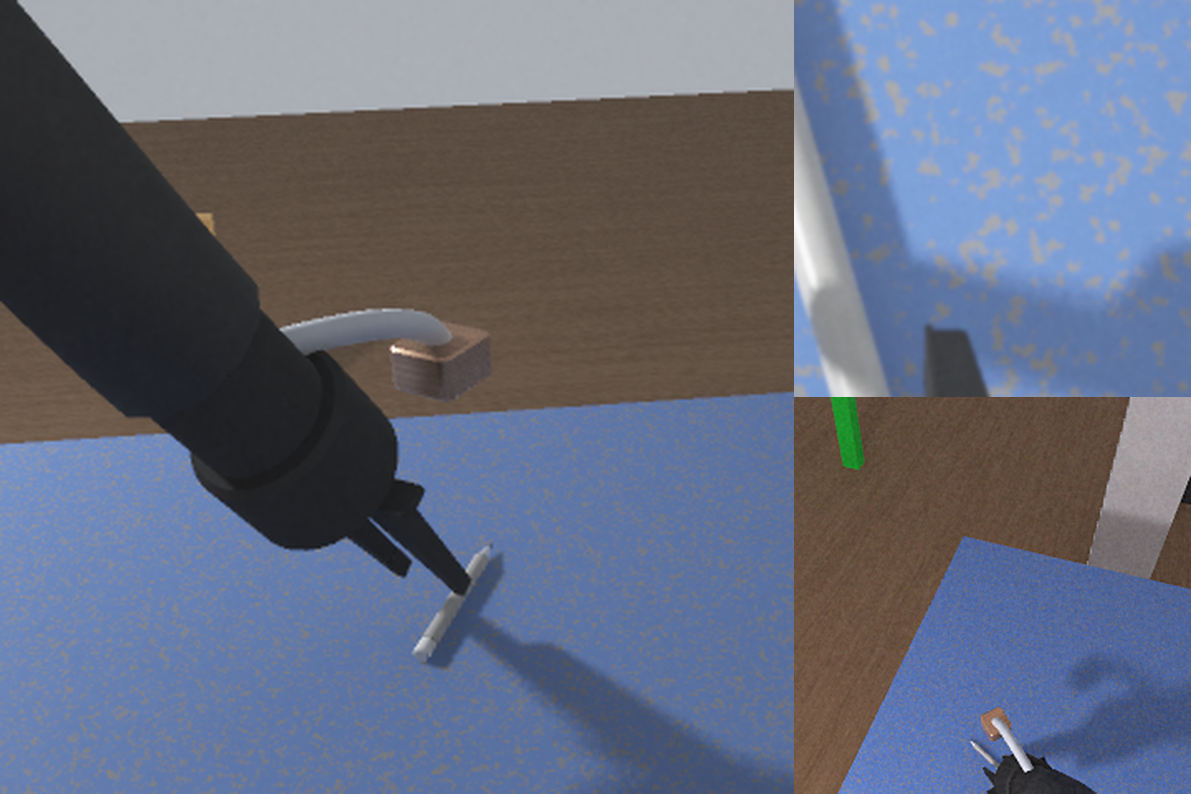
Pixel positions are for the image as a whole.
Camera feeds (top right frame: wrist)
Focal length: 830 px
Prompt: What's the distance from my viewpoint to the pen located at [825, 273] (mm)?
Response: 121

Prompt: What's the distance to the point at [899, 356] from the camera position (mm)?
Response: 131

Prompt: distance from camera to the point at [1007, 365] (mm)?
Response: 135

Prompt: Determine whether the point at [1153, 217] is located at a distance greater than 310 mm from the camera.
Response: No

Prompt: Estimate the true distance between the point at [899, 356] and the pen located at [825, 273]. Use mm.
Response: 20

Prompt: 300 mm: is the point at [905, 252] farther than that from the camera?
Response: No

Prompt: Say how far the point at [866, 344] is from the point at [938, 95]. Use mm.
Response: 42

Prompt: What's the range from the camera to the point at [938, 95] (mm)?
Response: 136

